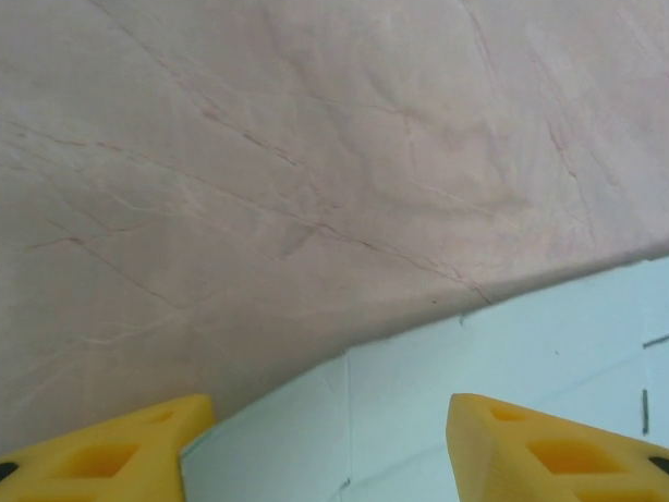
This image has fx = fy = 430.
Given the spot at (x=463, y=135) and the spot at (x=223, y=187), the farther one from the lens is the spot at (x=463, y=135).
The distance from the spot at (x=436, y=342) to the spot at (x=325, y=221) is 2.0 inches.
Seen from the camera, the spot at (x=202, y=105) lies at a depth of 3.6 inches.
